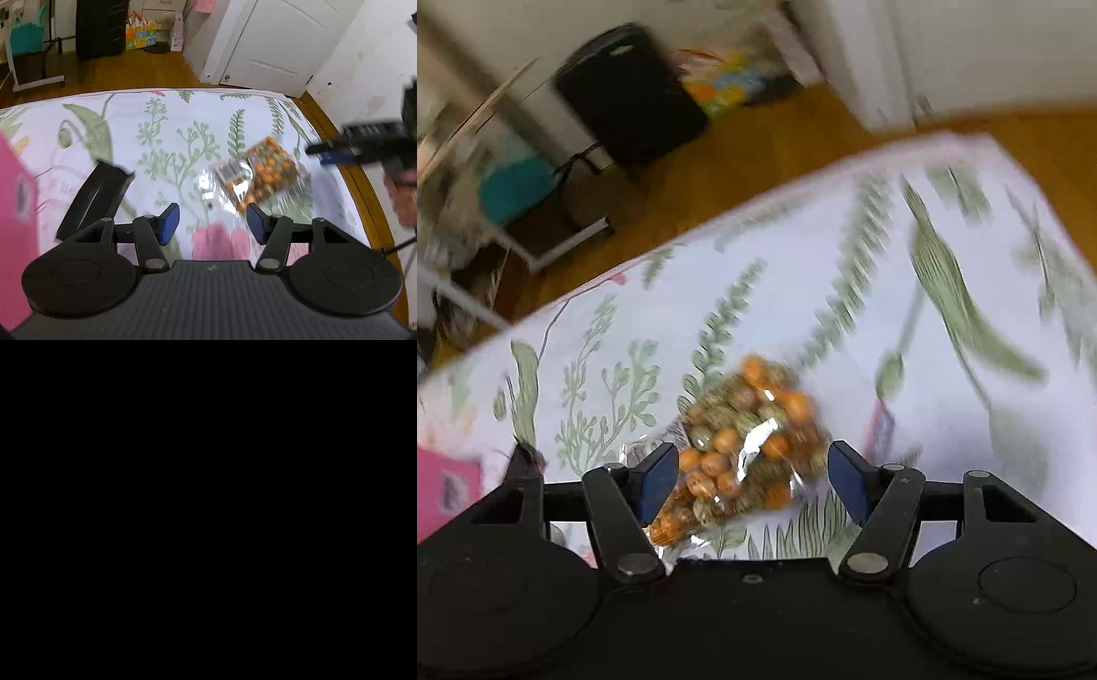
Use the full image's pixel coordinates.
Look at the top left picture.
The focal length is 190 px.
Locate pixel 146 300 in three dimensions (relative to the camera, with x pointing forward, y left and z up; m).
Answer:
(0.043, 0.018, -0.039)

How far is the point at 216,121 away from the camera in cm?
34.7

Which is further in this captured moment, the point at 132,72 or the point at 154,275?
the point at 132,72

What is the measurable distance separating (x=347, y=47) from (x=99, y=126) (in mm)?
1700

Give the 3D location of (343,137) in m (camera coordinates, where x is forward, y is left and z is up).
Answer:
(0.175, -0.145, 0.026)

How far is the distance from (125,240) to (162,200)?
14.4cm

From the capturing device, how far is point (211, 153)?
0.299 m

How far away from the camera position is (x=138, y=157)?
257mm

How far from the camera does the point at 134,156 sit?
256mm

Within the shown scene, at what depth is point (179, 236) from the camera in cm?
21.3

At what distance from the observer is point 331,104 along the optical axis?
1342 millimetres

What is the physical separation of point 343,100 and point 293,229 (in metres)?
1.606

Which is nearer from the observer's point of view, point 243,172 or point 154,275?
point 154,275

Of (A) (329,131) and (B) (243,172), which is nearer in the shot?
(B) (243,172)

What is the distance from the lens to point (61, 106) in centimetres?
27.3

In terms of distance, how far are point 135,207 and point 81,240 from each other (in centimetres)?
15.2

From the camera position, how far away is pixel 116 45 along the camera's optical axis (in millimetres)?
1084
